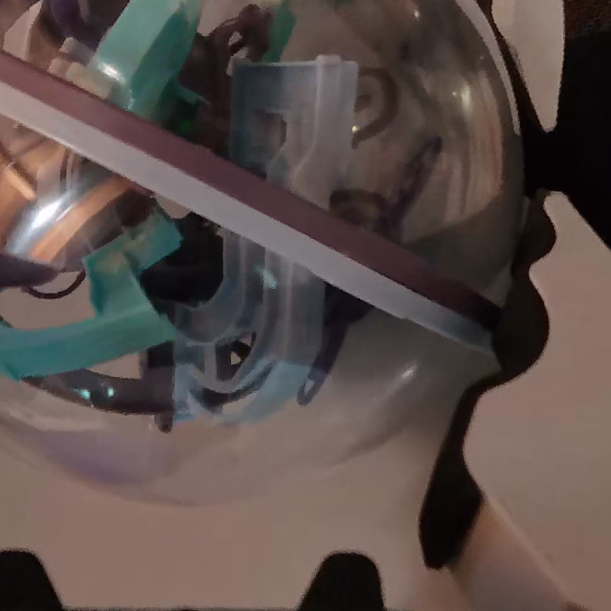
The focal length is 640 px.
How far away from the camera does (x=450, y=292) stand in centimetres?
10.2

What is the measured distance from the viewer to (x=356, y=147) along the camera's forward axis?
0.339ft

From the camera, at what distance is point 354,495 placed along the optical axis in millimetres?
228

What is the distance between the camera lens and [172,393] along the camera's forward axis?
0.345 feet

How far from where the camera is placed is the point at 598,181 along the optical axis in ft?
0.927
